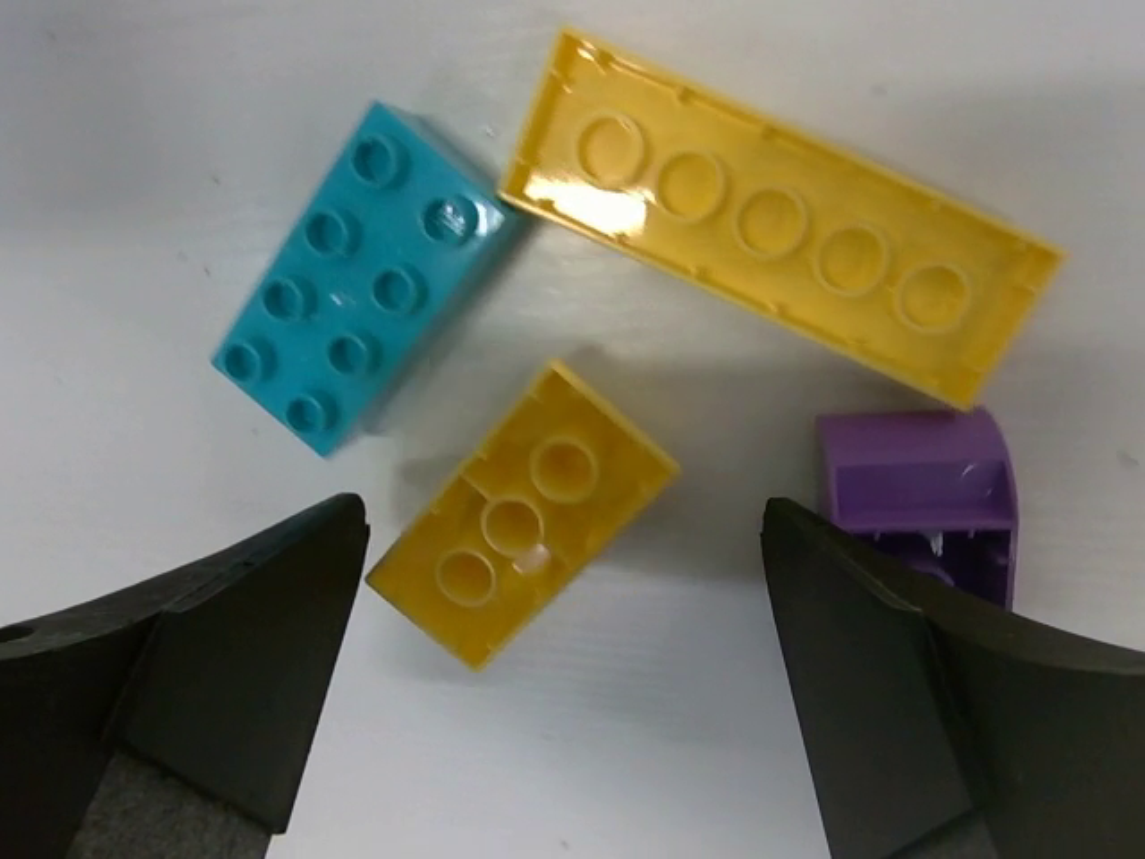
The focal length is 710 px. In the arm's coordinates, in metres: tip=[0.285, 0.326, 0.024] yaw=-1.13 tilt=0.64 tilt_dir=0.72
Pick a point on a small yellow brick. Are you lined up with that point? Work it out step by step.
Small yellow brick: pixel (525, 510)
Where the gripper would land if it went straight down: (560, 514)
Gap right in the image ≈ -0.004 m
Gap up in the image ≈ 0.005 m
Image right, in the arm's axes = (cos(yaw), sin(yaw)) = (cos(-1.13), sin(-1.13)) = (0.427, -0.904)
Image up, in the arm's axes = (-sin(yaw), cos(yaw)) = (0.904, 0.427)
Move = gap right * image right + gap up * image up = -0.004 * (0.427, -0.904) + 0.005 * (0.904, 0.427) = (0.003, 0.006) m
Target = tip + move = (0.285, 0.326) + (0.003, 0.006) = (0.288, 0.332) m
Length of the move = sqrt(0.003^2 + 0.006^2) = 0.007 m
Lined up (within 0.02 m)? 0.007 < 0.02, so yes
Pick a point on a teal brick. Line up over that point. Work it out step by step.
Teal brick: pixel (358, 267)
Where the gripper would land if it went straight down: (560, 514)
Gap right in the image ≈ -0.036 m
Gap up in the image ≈ 0.051 m
Image right, in the arm's axes = (cos(yaw), sin(yaw)) = (cos(-1.13), sin(-1.13)) = (0.427, -0.904)
Image up, in the arm's axes = (-sin(yaw), cos(yaw)) = (0.904, 0.427)
Move = gap right * image right + gap up * image up = -0.036 * (0.427, -0.904) + 0.051 * (0.904, 0.427) = (0.031, 0.054) m
Target = tip + move = (0.285, 0.326) + (0.031, 0.054) = (0.316, 0.380) m
Length of the move = sqrt(0.031^2 + 0.054^2) = 0.062 m
Lined up to begin with (within 0.02 m)? 0.062 >= 0.02, so no
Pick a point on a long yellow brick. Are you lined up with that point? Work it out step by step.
Long yellow brick: pixel (777, 215)
Where the gripper would land if it went straight down: (560, 514)
Gap right in the image ≈ 0.041 m
Gap up in the image ≈ 0.060 m
Image right, in the arm's axes = (cos(yaw), sin(yaw)) = (cos(-1.13), sin(-1.13)) = (0.427, -0.904)
Image up, in the arm's axes = (-sin(yaw), cos(yaw)) = (0.904, 0.427)
Move = gap right * image right + gap up * image up = 0.041 * (0.427, -0.904) + 0.060 * (0.904, 0.427) = (0.072, -0.011) m
Target = tip + move = (0.285, 0.326) + (0.072, -0.011) = (0.357, 0.315) m
Length of the move = sqrt(0.072^2 + (-0.011)^2) = 0.073 m
Lined up (within 0.02 m)? 0.073 >= 0.02, so no
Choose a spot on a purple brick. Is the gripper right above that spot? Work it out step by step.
Purple brick: pixel (922, 493)
Where the gripper would land if it went straight down: (560, 514)
Gap right in the image ≈ 0.069 m
Gap up in the image ≈ 0.013 m
Image right, in the arm's axes = (cos(yaw), sin(yaw)) = (cos(-1.13), sin(-1.13)) = (0.427, -0.904)
Image up, in the arm's axes = (-sin(yaw), cos(yaw)) = (0.904, 0.427)
Move = gap right * image right + gap up * image up = 0.069 * (0.427, -0.904) + 0.013 * (0.904, 0.427) = (0.041, -0.057) m
Target = tip + move = (0.285, 0.326) + (0.041, -0.057) = (0.326, 0.269) m
Length of the move = sqrt(0.041^2 + (-0.057)^2) = 0.070 m
Lined up (within 0.02 m)? 0.070 >= 0.02, so no
